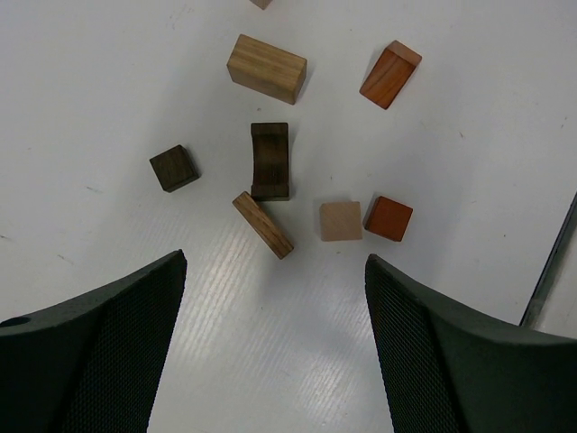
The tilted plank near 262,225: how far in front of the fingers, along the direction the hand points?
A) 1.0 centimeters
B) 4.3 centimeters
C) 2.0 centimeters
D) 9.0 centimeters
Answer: D
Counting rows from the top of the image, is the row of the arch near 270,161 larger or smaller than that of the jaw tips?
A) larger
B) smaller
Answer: B
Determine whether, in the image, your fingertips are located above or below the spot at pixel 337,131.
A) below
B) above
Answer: A
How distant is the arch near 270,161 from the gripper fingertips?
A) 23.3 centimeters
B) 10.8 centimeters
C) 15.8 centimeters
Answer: C
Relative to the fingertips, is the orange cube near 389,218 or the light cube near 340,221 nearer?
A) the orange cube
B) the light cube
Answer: B
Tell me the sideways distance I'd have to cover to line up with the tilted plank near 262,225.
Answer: left: 1.4 centimeters
